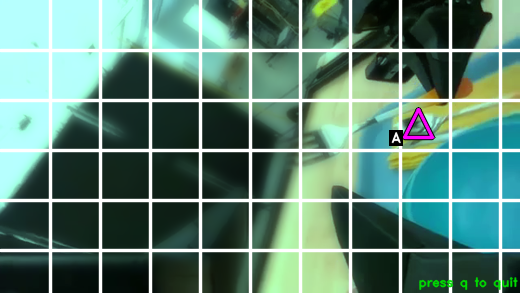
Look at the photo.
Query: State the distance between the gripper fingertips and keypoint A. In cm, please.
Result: 39.2
